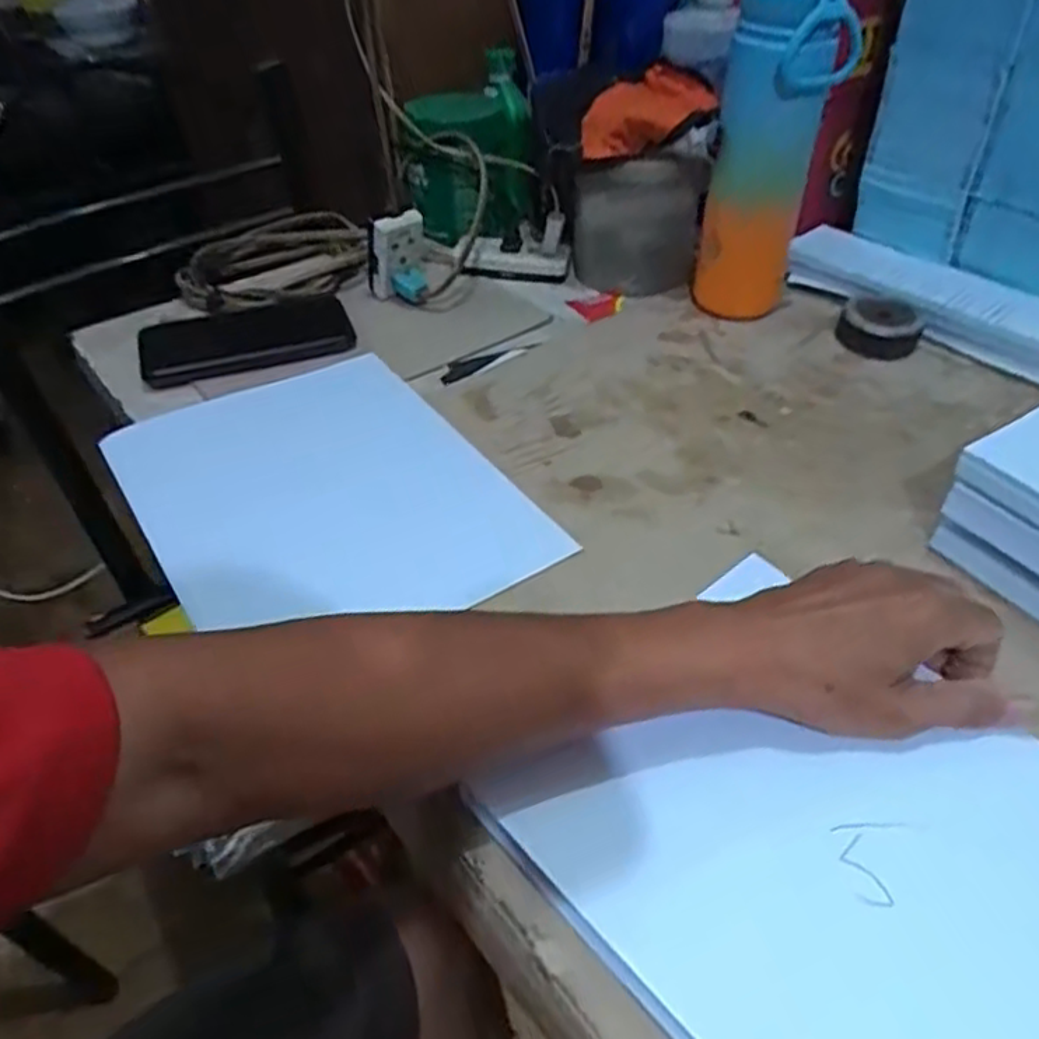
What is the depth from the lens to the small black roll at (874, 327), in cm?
66.0
